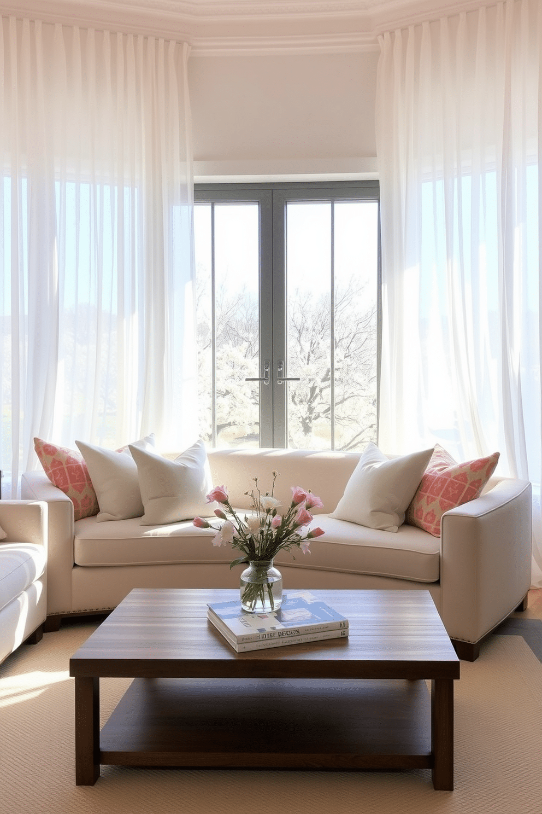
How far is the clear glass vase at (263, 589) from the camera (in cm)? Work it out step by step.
Edge pixels: (261, 561), (261, 612)
Physical span ≈ 16.8 cm
Span in the image = 612 − 561 = 51 px
Focal length ≈ 710 px
Distance = focal length × physical span / span in the image = 710 × 16.8 / 51 = 233.9 cm
